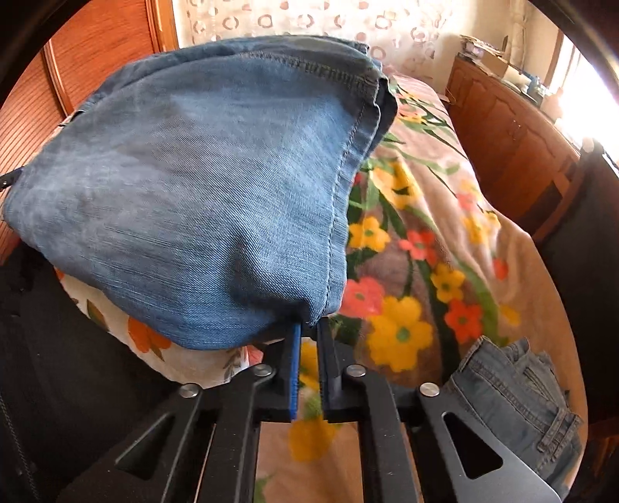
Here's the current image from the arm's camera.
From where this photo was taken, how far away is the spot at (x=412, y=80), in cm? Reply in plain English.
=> Relative to the camera, the spot at (x=412, y=80) sits at a depth of 94 centimetres.
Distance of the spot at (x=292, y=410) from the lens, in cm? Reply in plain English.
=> Relative to the camera, the spot at (x=292, y=410) sits at a depth of 6 centimetres.
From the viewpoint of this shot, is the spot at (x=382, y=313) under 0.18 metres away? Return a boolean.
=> False
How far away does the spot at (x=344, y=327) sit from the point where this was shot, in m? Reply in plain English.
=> The depth of the spot at (x=344, y=327) is 0.29 metres.
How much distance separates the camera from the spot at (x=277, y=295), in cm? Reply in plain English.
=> From the lens, the spot at (x=277, y=295) is about 9 centimetres away.
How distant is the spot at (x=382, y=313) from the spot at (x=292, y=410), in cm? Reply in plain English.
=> The vector from the spot at (x=292, y=410) to the spot at (x=382, y=313) has a length of 26 centimetres.
